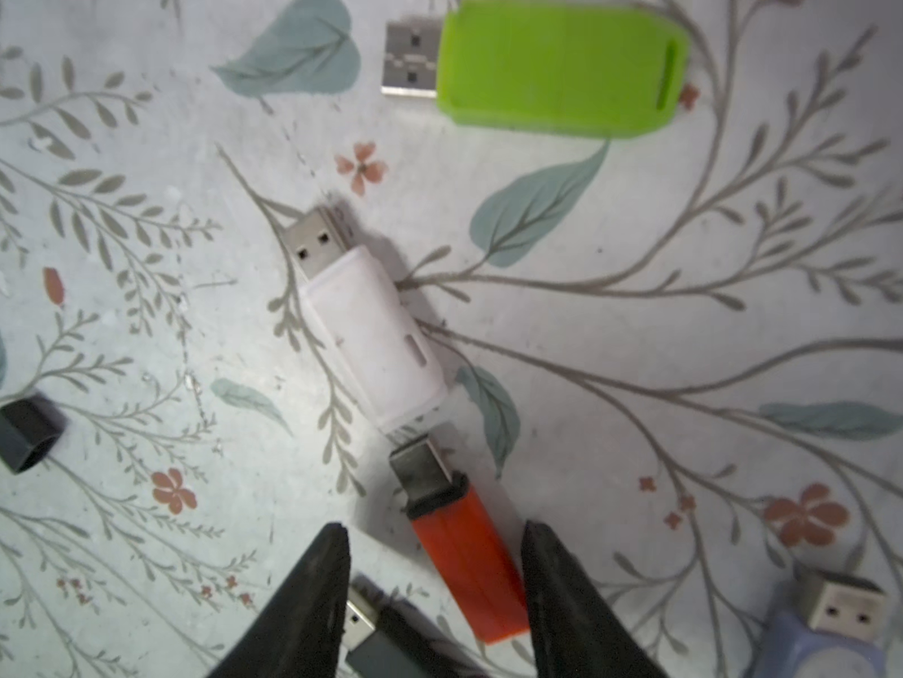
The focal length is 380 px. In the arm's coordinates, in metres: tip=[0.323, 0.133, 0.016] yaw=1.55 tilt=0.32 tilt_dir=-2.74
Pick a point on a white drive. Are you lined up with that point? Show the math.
White drive: pixel (372, 335)
Going straight down, the gripper lands at: (437, 548)
Offset right in the picture ≈ -0.014 m
Offset up in the picture ≈ 0.051 m
Picture right, in the arm's axes = (cos(yaw), sin(yaw)) = (cos(1.55), sin(1.55)) = (0.021, 1.000)
Picture up, in the arm's axes = (-sin(yaw), cos(yaw)) = (-1.000, 0.021)
Move = offset right × picture right + offset up × picture up = -0.014 × (0.021, 1.000) + 0.051 × (-1.000, 0.021) = (-0.051, -0.013) m
Target = tip + move = (0.323, 0.133) + (-0.051, -0.013) = (0.272, 0.120) m
Distance to move = √((-0.051)² + (-0.013)²) = 0.053 m
Lined up (within 0.02 m)? 0.053 ≥ 0.02, so no
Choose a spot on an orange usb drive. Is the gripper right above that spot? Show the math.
Orange usb drive: pixel (464, 566)
Going straight down, the gripper lands at: (437, 548)
Offset right in the picture ≈ 0.007 m
Offset up in the picture ≈ -0.003 m
Picture right, in the arm's axes = (cos(yaw), sin(yaw)) = (cos(1.55), sin(1.55)) = (0.021, 1.000)
Picture up, in the arm's axes = (-sin(yaw), cos(yaw)) = (-1.000, 0.021)
Move = offset right × picture right + offset up × picture up = 0.007 × (0.021, 1.000) + (-0.003) × (-1.000, 0.021) = (0.003, 0.007) m
Target = tip + move = (0.323, 0.133) + (0.003, 0.007) = (0.326, 0.140) m
Distance to move = √(0.003² + 0.007²) = 0.008 m
Lined up (within 0.02 m)? 0.008 < 0.02, so yes
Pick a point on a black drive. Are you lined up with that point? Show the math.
Black drive: pixel (385, 640)
Going straight down, the gripper lands at: (437, 548)
Offset right in the picture ≈ -0.014 m
Offset up in the picture ≈ -0.029 m
Picture right, in the arm's axes = (cos(yaw), sin(yaw)) = (cos(1.55), sin(1.55)) = (0.021, 1.000)
Picture up, in the arm's axes = (-sin(yaw), cos(yaw)) = (-1.000, 0.021)
Move = offset right × picture right + offset up × picture up = -0.014 × (0.021, 1.000) + (-0.029) × (-1.000, 0.021) = (0.029, -0.015) m
Target = tip + move = (0.323, 0.133) + (0.029, -0.015) = (0.352, 0.118) m
Distance to move = √(0.029² + (-0.015)²) = 0.033 m
Lined up (within 0.02 m)? 0.033 ≥ 0.02, so no
